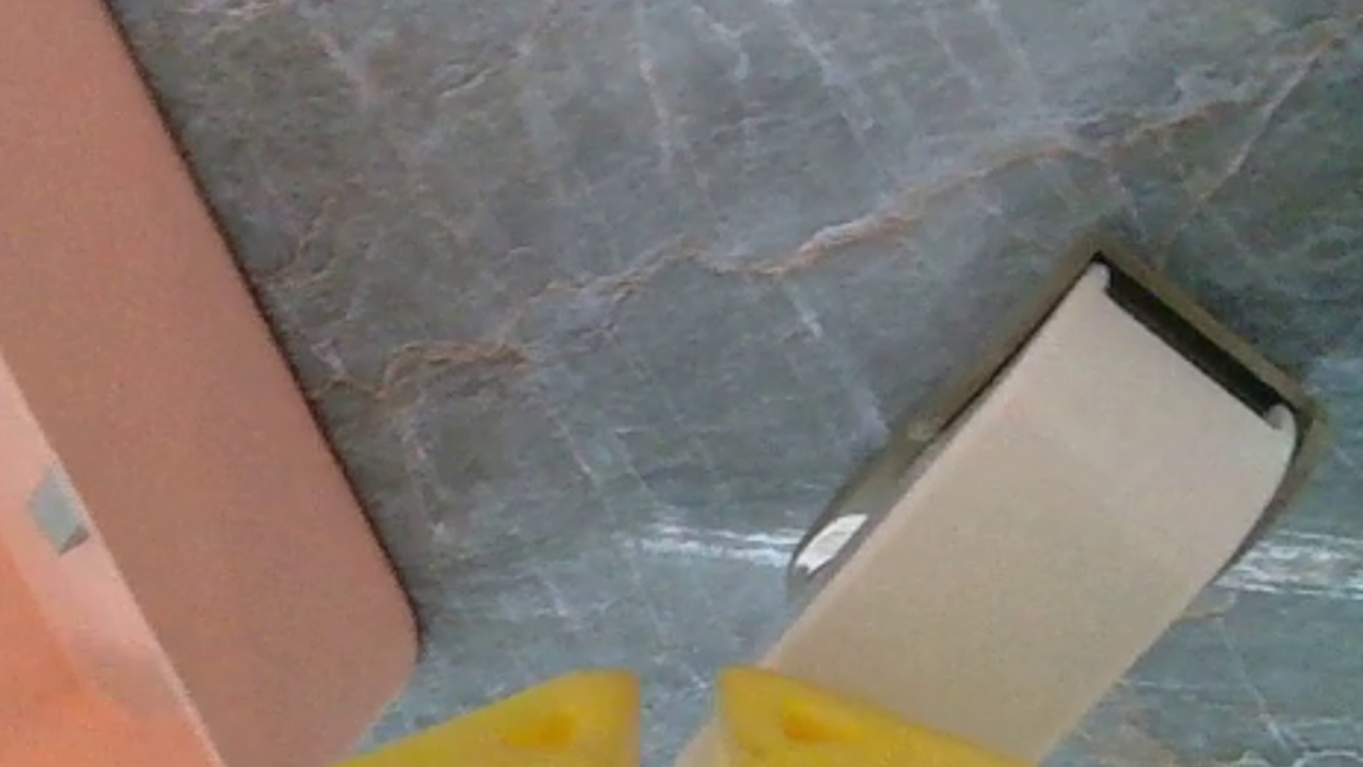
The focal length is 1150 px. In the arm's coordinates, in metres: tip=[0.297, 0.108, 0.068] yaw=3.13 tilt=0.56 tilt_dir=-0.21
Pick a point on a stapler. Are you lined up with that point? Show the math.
Stapler: at (1053, 506)
Spot straight below the gripper: (901, 469)
Gap right in the image ≈ 0.023 m
Gap up in the image ≈ 0.016 m (measured parallel to the ground, though from here the point appears below the landing spot)
Image right, in the arm's axes = (cos(yaw), sin(yaw)) = (cos(3.13), sin(3.13)) = (-1.000, 0.012)
Image up, in the arm's axes = (-sin(yaw), cos(yaw)) = (-0.012, -1.000)
Move = gap right × image right + gap up × image up = 0.023 × (-1.000, 0.012) + 0.016 × (-0.012, -1.000) = (-0.023, -0.016) m
New position = tip + move = (0.297, 0.108) + (-0.023, -0.016) = (0.274, 0.092) m
Length of the move = √((-0.023)² + (-0.016)²) = 0.028 m
Lined up (within 0.02 m)? 0.028 ≥ 0.02, so no
